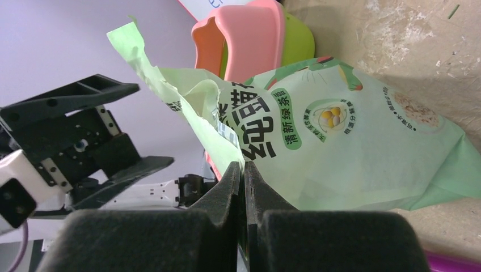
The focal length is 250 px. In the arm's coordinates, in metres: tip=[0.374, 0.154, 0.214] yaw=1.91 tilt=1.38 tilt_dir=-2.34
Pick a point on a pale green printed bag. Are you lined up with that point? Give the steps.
Pale green printed bag: at (351, 148)
Going straight down, the gripper lands at: (272, 165)
Gap right in the picture ≈ 0.015 m
Gap up in the picture ≈ 0.012 m
Picture right, in the arm's axes = (cos(yaw), sin(yaw)) = (cos(1.91), sin(1.91)) = (-0.333, 0.943)
Picture up, in the arm's axes = (-sin(yaw), cos(yaw)) = (-0.943, -0.333)
Move = gap right × picture right + gap up × picture up = 0.015 × (-0.333, 0.943) + 0.012 × (-0.943, -0.333) = (-0.016, 0.010) m
New position = tip + move = (0.374, 0.154) + (-0.016, 0.010) = (0.358, 0.164) m
Distance to move = √((-0.016)² + 0.010²) = 0.019 m
Lined up (within 0.02 m)? 0.019 < 0.02, so yes
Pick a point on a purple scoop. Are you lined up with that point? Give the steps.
Purple scoop: at (436, 260)
Going straight down, the gripper lands at: (272, 165)
Gap right in the picture ≈ -0.002 m
Gap up in the picture ≈ -0.077 m
Picture right, in the arm's axes = (cos(yaw), sin(yaw)) = (cos(1.91), sin(1.91)) = (-0.333, 0.943)
Picture up, in the arm's axes = (-sin(yaw), cos(yaw)) = (-0.943, -0.333)
Move = gap right × picture right + gap up × picture up = -0.002 × (-0.333, 0.943) + (-0.077) × (-0.943, -0.333) = (0.073, 0.024) m
New position = tip + move = (0.374, 0.154) + (0.073, 0.024) = (0.447, 0.178) m
Distance to move = √(0.073² + 0.024²) = 0.077 m
Lined up (within 0.02 m)? 0.077 ≥ 0.02, so no
